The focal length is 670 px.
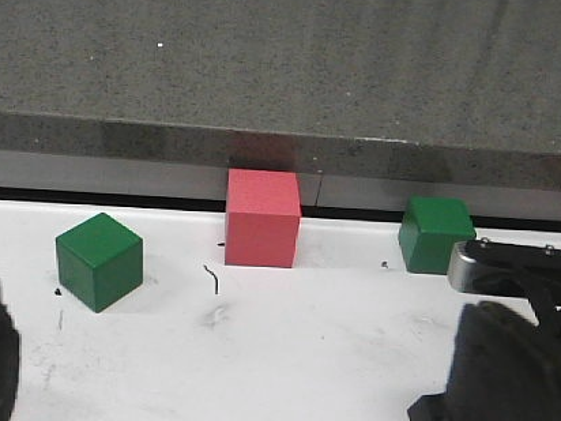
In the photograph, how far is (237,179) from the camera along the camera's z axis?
569mm

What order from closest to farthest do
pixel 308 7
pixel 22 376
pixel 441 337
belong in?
pixel 22 376 → pixel 441 337 → pixel 308 7

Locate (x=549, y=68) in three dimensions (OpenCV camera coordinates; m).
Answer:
(0.290, -0.154, 0.736)

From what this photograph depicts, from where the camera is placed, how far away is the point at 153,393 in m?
0.464

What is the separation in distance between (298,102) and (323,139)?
0.058m

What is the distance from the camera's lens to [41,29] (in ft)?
2.206

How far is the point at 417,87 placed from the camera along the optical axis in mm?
665

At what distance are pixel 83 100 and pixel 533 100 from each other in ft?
1.419

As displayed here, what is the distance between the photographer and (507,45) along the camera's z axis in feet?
2.537

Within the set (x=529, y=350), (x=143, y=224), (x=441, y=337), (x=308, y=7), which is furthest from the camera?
(x=308, y=7)

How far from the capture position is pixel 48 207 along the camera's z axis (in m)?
0.601

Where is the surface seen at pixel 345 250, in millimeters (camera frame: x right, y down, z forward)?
(58, 35, 606)

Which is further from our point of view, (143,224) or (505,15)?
(505,15)

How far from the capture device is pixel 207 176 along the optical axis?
0.604 metres

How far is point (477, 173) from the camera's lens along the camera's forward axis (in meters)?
0.610

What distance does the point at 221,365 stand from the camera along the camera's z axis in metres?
0.490

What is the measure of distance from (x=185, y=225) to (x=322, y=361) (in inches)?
7.19

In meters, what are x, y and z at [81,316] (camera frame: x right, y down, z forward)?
(-0.153, 0.081, 0.509)

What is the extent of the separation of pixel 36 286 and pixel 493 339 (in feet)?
1.598

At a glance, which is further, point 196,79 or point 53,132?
point 196,79

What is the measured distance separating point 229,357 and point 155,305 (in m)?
0.075

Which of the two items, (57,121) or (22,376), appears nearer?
(22,376)

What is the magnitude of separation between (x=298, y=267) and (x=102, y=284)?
0.170 meters
